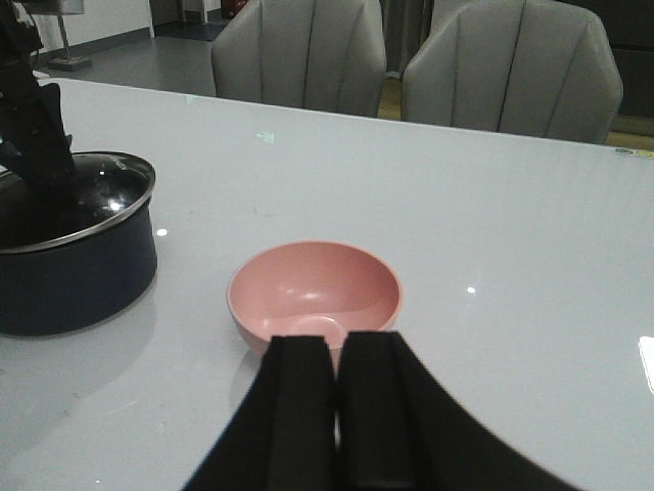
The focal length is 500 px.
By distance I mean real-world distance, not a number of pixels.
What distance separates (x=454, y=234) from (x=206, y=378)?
0.319m

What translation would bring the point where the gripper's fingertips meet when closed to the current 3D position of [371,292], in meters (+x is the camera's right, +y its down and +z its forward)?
(0.037, 0.018, 0.312)

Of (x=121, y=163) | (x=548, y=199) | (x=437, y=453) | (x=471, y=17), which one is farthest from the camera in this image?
(x=471, y=17)

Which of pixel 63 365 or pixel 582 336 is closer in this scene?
pixel 63 365

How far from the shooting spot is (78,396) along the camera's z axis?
369 mm

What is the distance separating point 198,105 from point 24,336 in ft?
2.030

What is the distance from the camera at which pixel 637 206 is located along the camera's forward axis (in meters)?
0.633

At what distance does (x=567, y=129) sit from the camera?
1.098 m

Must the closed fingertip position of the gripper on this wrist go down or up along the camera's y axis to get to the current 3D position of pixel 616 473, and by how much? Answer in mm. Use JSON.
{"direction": "down", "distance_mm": 121}

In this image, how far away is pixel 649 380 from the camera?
392mm

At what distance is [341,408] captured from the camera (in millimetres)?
88

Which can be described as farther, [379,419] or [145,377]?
[145,377]

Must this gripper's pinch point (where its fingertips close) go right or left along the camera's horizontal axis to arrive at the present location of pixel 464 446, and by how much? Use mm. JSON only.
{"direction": "right", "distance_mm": 17}

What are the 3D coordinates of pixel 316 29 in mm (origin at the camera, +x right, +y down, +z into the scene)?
(-21, -523, 1297)

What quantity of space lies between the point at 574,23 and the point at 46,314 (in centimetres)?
114.5

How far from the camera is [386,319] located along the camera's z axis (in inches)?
15.08

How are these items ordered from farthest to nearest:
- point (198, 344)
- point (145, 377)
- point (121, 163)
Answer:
point (121, 163)
point (198, 344)
point (145, 377)

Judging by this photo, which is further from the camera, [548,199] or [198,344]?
[548,199]

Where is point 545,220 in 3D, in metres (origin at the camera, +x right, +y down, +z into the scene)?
(0.261, -0.015, 0.599)

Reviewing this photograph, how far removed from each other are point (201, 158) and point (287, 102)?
67.3cm

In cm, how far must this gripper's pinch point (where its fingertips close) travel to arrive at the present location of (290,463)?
4.6

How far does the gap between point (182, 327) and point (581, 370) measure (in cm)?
32.7

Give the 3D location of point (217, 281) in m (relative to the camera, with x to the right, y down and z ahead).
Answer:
(-0.104, 0.047, 0.486)

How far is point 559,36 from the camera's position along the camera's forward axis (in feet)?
3.604

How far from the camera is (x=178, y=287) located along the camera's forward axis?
1.567ft

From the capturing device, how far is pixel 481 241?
0.557 meters

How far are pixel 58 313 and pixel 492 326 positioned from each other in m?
0.361
